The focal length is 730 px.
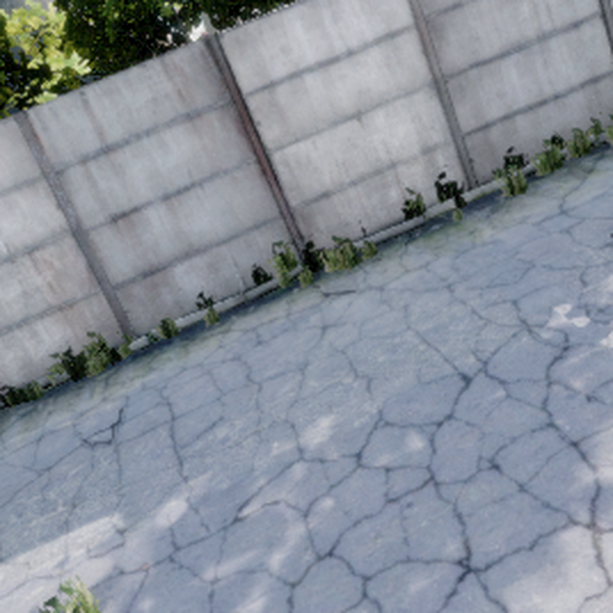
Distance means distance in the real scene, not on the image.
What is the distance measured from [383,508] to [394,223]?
251 inches

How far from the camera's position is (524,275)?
324 inches

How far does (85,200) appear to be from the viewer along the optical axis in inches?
418

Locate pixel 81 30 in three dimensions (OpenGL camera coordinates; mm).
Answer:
(-4052, 5020, -12796)

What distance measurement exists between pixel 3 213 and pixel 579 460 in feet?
28.0

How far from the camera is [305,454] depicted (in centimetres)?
688

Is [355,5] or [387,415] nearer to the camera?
[387,415]

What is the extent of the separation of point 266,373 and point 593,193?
4925mm

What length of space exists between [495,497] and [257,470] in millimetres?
2378

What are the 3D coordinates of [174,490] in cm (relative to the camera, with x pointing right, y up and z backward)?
(-122, -168, -723)

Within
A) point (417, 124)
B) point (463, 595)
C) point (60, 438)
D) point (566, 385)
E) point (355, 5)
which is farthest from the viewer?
point (417, 124)

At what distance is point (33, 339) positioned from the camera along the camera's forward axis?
11.2 metres

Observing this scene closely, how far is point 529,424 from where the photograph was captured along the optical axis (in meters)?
5.96

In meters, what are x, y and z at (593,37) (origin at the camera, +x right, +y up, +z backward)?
(4.51, 4.23, -10.86)

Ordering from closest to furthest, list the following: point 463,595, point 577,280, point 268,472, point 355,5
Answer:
point 463,595
point 268,472
point 577,280
point 355,5

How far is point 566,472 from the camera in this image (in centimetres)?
534

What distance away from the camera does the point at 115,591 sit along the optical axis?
6267mm

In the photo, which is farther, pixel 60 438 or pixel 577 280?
pixel 60 438

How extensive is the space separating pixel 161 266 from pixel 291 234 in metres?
2.02

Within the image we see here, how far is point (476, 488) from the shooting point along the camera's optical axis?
5574 mm

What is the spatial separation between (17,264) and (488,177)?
23.9 ft

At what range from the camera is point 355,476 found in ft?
20.6

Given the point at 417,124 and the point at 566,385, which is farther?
the point at 417,124
